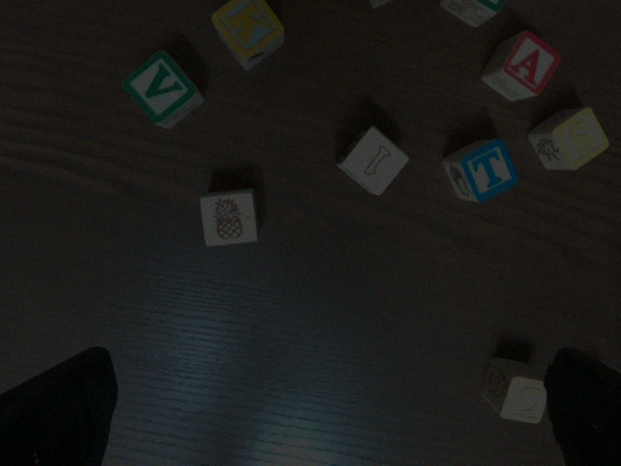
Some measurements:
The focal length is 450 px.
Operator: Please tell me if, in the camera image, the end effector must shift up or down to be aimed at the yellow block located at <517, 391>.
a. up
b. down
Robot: b
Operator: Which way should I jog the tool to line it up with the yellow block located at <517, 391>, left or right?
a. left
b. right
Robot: b
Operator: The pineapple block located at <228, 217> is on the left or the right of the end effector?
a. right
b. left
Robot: b
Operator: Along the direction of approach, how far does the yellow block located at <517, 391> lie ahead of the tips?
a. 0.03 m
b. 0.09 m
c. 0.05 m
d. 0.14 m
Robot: d
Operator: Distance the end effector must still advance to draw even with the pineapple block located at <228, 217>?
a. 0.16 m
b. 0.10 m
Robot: a
